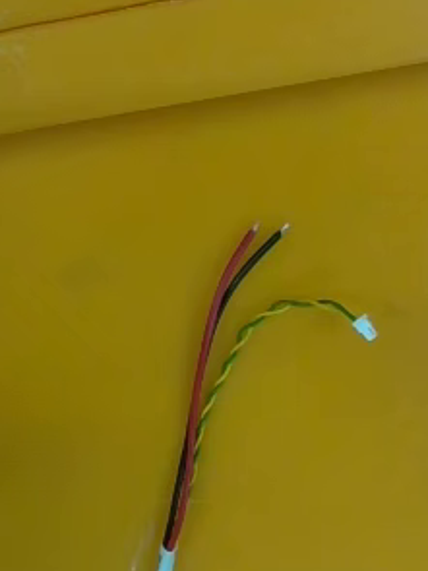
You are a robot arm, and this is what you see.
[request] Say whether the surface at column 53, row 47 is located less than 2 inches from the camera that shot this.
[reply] No.
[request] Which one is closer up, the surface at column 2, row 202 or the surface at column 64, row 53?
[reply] The surface at column 64, row 53.
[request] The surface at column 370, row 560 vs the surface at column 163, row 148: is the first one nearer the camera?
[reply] No.
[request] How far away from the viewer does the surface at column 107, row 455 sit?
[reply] 8.6 inches.
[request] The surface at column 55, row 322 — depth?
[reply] 8.0 inches.
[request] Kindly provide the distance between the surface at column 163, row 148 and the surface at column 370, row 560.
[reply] 5.5 inches.
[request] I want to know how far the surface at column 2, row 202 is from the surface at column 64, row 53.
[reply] 3.1 inches.
